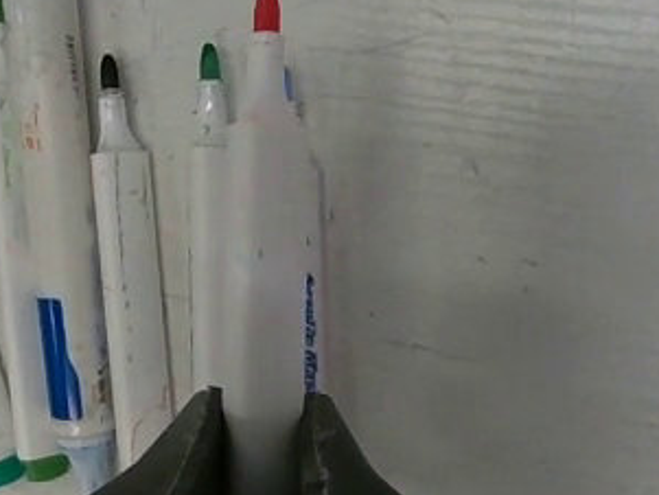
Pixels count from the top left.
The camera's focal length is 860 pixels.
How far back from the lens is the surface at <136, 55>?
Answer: approximately 18.8 centimetres
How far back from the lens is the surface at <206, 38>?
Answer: approximately 18.2 centimetres
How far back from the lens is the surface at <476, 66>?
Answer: approximately 16.7 centimetres
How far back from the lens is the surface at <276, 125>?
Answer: approximately 12.8 centimetres
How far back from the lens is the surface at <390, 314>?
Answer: approximately 17.8 centimetres
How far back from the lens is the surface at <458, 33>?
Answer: approximately 16.8 centimetres
